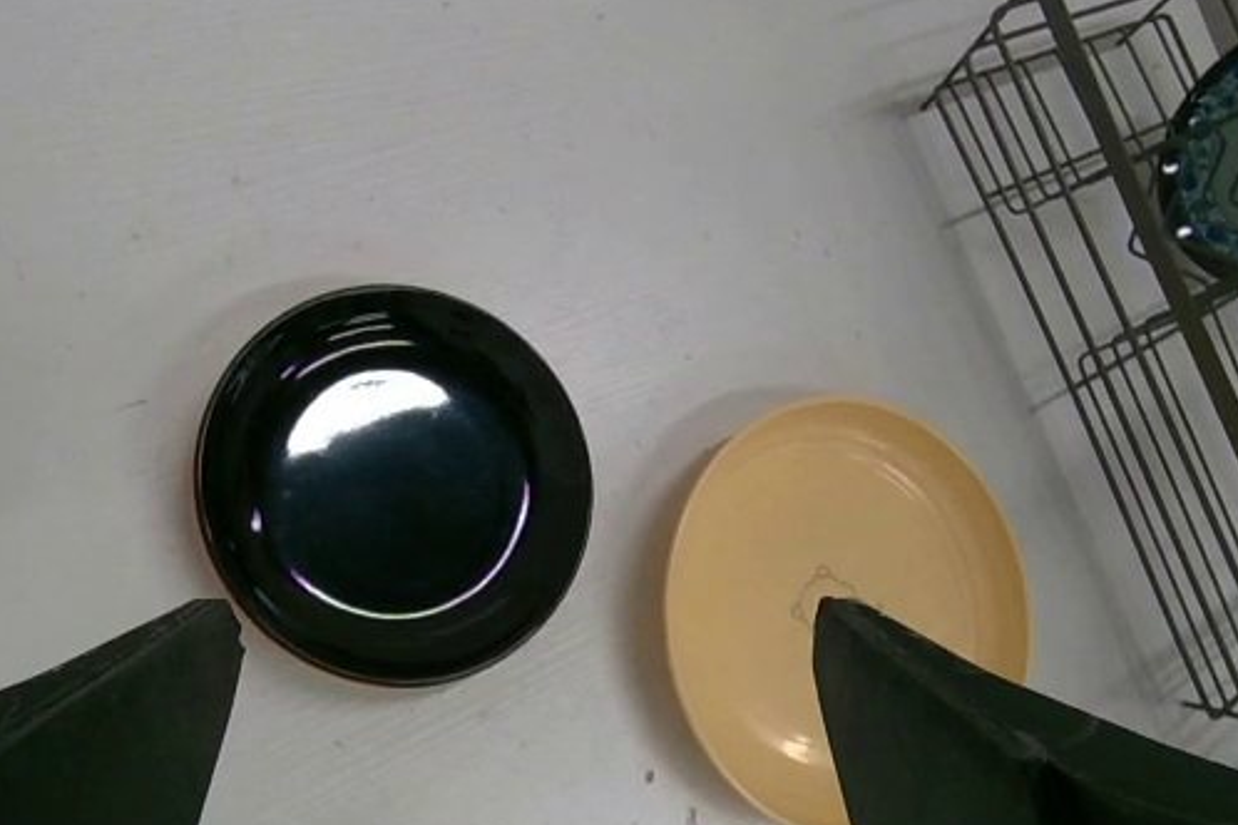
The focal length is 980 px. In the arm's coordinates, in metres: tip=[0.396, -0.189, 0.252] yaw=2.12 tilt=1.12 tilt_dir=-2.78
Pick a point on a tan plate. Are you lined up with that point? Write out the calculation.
Tan plate: at (834, 498)
Spot straight below the gripper: (322, 671)
Offset right in the image ≈ 0.231 m
Offset up in the image ≈ 0.081 m
Image right, in the arm's axes = (cos(yaw), sin(yaw)) = (cos(2.12), sin(2.12)) = (-0.522, 0.853)
Image up, in the arm's axes = (-sin(yaw), cos(yaw)) = (-0.853, -0.522)
Move = offset right × image right + offset up × image up = 0.231 × (-0.522, 0.853) + 0.081 × (-0.853, -0.522) = (-0.190, 0.155) m
New position = tip + move = (0.396, -0.189) + (-0.190, 0.155) = (0.206, -0.034) m
Length of the move = √((-0.190)² + 0.155²) = 0.245 m
Lined up (within 0.02 m)? 0.245 ≥ 0.02, so no
